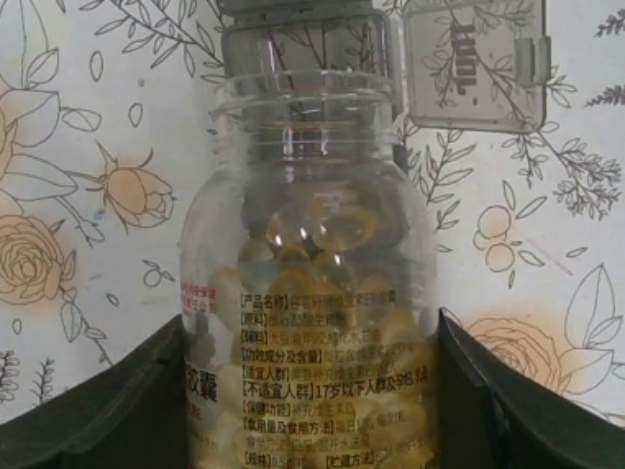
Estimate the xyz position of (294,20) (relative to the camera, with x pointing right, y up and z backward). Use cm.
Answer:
(-0.4, 4.8, -14.4)

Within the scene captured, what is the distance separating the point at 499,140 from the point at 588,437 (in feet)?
0.352

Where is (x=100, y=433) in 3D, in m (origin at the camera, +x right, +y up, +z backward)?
(-0.027, -0.025, -0.081)

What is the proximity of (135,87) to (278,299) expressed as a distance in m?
0.088

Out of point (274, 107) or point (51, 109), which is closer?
point (274, 107)

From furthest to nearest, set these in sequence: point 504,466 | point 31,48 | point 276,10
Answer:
point 31,48 → point 276,10 → point 504,466

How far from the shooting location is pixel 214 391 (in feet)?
0.369

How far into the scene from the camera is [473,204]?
0.578 feet

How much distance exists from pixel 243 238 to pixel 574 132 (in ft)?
0.344

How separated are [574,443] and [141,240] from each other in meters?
0.133

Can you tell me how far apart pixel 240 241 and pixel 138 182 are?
0.074 m

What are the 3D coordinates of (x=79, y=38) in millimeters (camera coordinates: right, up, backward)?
(-60, 50, -166)

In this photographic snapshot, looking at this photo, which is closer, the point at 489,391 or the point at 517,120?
the point at 489,391

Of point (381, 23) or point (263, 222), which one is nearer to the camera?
point (263, 222)

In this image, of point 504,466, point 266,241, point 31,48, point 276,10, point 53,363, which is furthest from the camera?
point 53,363

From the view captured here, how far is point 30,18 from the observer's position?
0.540 feet

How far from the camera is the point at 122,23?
6.49 inches

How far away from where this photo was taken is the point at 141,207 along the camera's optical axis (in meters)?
0.177

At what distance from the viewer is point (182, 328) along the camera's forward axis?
0.131 metres

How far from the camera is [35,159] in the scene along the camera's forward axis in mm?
174

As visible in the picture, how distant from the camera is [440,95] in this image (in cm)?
13.7

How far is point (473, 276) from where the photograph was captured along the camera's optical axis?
182mm

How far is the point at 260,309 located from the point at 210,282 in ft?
0.036
